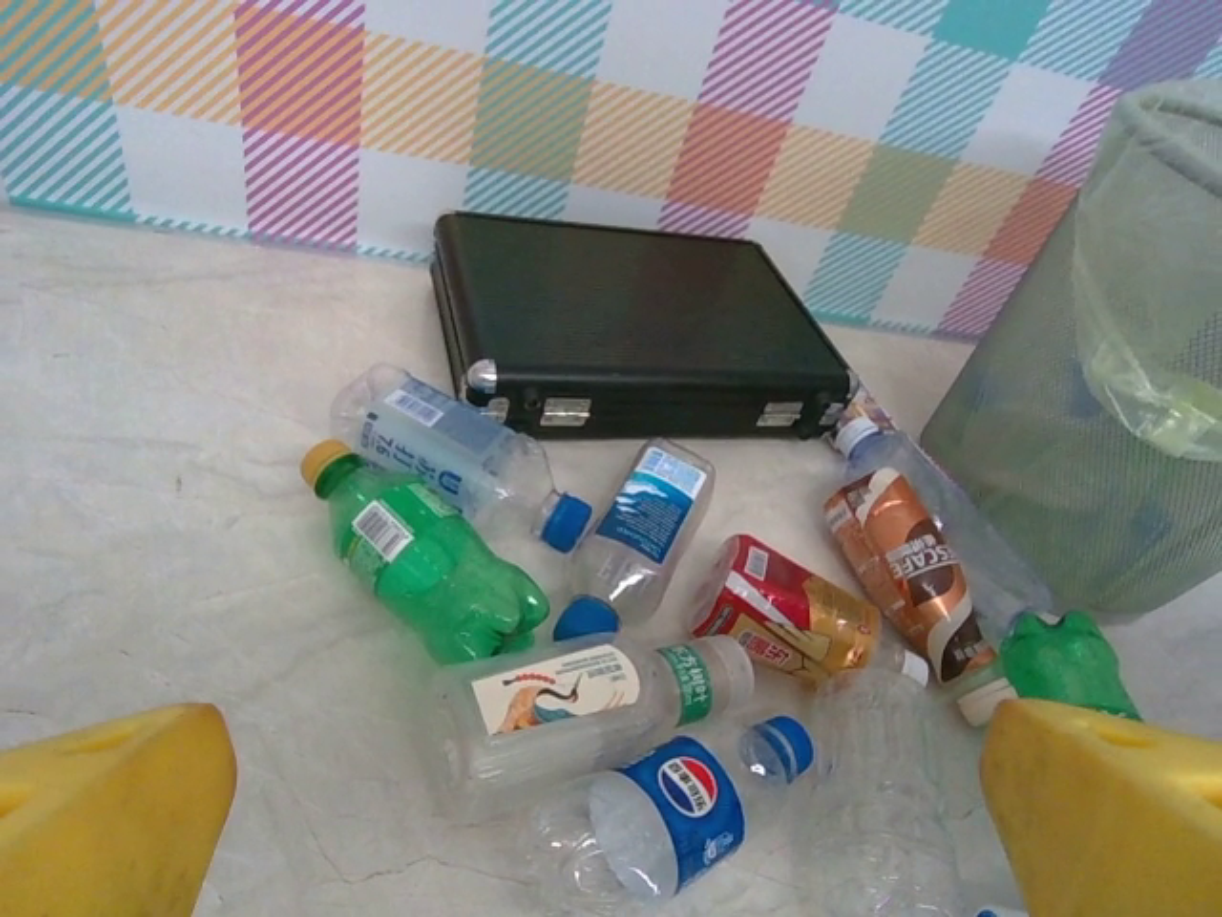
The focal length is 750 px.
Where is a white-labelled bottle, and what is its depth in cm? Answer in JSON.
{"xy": [392, 419], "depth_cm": 42.8}
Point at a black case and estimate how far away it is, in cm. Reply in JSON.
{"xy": [587, 333], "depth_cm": 51.8}
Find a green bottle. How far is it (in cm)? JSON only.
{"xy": [405, 543], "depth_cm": 36.9}
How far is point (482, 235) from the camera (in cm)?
57.3
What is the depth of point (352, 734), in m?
0.35
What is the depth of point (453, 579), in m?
0.36
